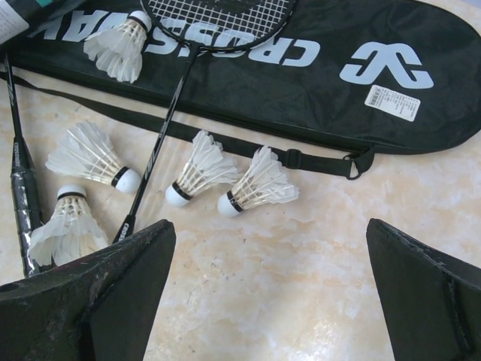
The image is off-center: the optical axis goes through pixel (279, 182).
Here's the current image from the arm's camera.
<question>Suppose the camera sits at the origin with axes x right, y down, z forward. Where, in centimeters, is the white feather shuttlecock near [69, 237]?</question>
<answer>(-20.3, 5.3, 31.1)</answer>
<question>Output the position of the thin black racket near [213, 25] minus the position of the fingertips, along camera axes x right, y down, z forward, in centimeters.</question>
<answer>(-7.9, -22.0, 26.4)</answer>
